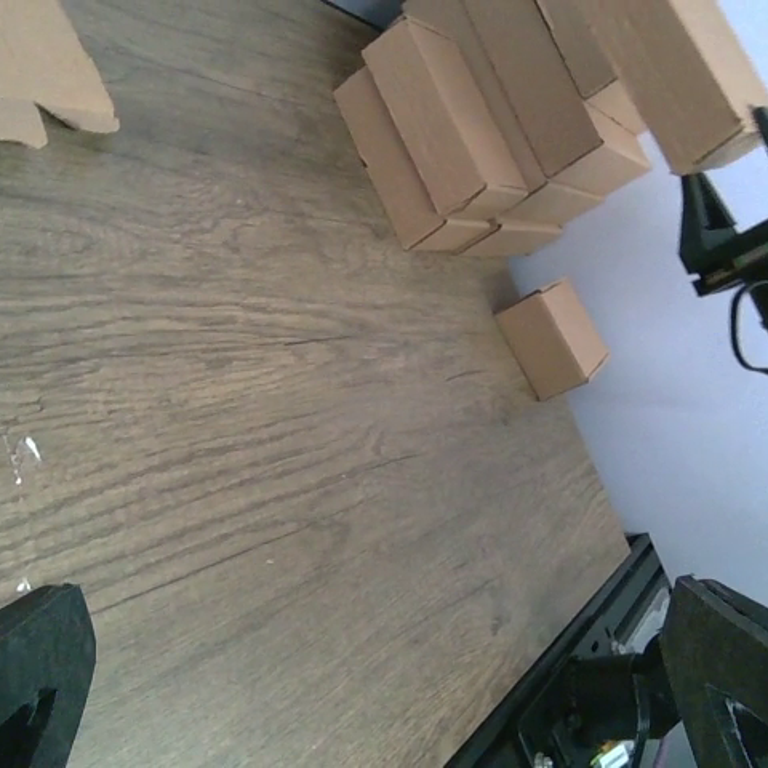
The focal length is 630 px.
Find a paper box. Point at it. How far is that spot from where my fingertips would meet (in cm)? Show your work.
Where the fingertips would meet: at (378, 617), depth ~ 9.5 cm
Paper box: at (423, 231), depth ~ 60.2 cm
Forward = object depth - fingertip depth = 60.2 - 9.5 = 50.7 cm
Right of the fingertips ~ 4.6 cm
Down from the fingertips ~ -18.6 cm
Distance = sqrt(forward**2 + right**2 + down**2) = sqrt(50.7**2 + 4.6**2 + (-18.6)**2) = 54.2 cm
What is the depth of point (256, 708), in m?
0.327
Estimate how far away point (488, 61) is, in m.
0.633
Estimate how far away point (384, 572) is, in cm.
43.3
